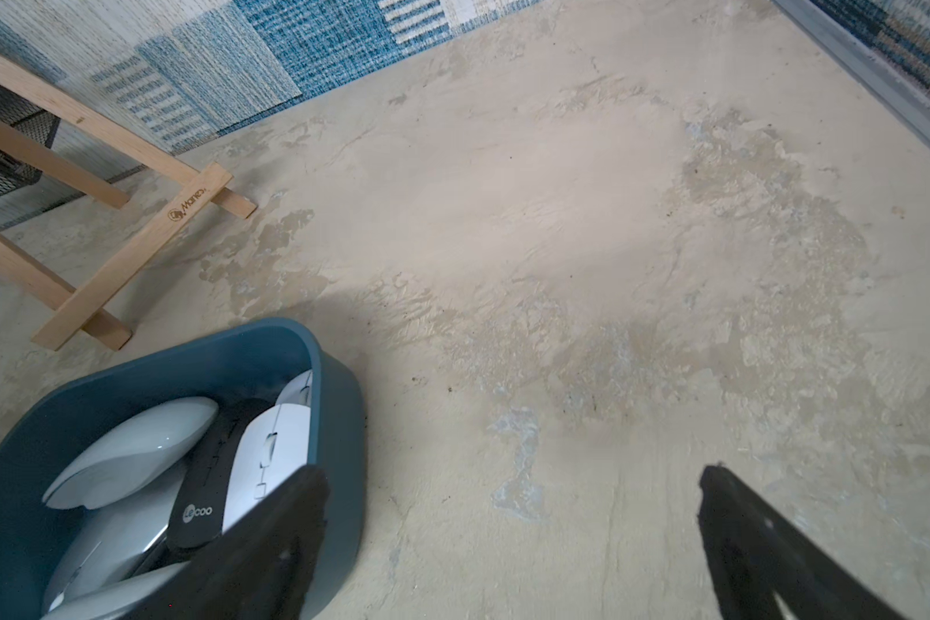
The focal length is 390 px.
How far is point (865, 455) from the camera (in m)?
0.196
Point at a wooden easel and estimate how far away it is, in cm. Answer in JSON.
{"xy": [75, 303], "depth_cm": 32.8}
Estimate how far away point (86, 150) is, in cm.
50.9
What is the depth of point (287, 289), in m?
0.348
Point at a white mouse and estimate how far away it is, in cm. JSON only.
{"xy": [144, 445], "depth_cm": 25.7}
